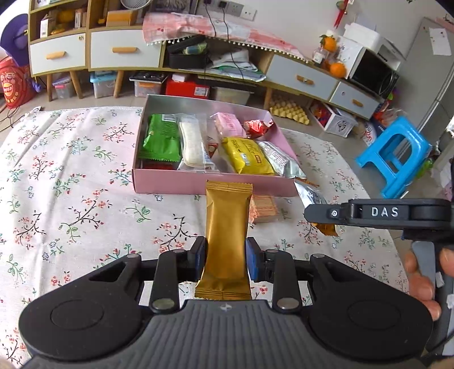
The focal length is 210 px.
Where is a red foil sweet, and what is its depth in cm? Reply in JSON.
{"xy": [256, 126], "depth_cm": 38.0}
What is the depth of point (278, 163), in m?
0.29
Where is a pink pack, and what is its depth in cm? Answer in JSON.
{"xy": [229, 124], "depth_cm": 34.0}
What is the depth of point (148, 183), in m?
0.24
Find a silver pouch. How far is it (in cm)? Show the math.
Location: (279, 160)
Edge pixels: (271, 166), (288, 155)
Size in pixels = sqrt((288 - 271)^2 + (166 - 155)^2) = 20 px
True size ≈ 2.9 cm
Depth = focal length * true size / size in pixels = 210 * 2.9 / 20 = 30.4 cm
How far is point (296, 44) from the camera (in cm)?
102.2
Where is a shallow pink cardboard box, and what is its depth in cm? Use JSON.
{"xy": [170, 181], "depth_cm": 24.9}
